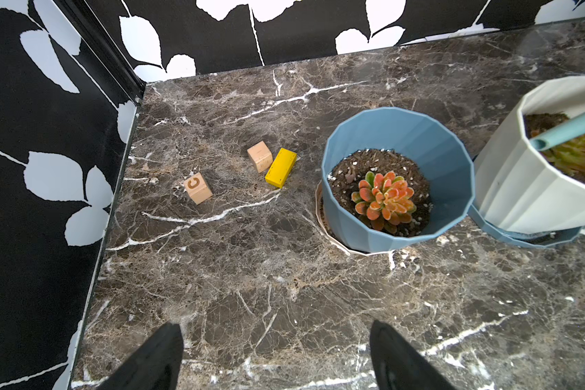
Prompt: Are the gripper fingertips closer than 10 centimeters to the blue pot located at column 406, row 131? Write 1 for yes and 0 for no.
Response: 0

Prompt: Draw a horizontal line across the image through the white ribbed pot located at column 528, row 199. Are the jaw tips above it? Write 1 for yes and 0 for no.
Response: 0

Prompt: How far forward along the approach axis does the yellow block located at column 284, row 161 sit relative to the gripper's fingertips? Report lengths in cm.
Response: 29.3 centimeters

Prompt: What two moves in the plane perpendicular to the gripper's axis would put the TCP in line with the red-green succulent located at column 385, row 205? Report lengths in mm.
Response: 114 millimeters right, 24 millimeters down

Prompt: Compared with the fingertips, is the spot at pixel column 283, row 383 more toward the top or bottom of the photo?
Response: bottom

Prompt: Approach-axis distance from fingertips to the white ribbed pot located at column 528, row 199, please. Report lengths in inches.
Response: 5.8 inches

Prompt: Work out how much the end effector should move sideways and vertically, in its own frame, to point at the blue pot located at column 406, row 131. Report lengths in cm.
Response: 14.8 centimeters right, 3.5 centimeters up

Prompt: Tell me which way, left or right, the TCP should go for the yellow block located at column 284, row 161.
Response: right

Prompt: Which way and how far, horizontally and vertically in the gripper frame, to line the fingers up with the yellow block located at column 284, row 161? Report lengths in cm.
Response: 1.5 centimeters right, 2.6 centimeters down

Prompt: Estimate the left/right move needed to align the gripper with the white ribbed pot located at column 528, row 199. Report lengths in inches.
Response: 10.1 inches right

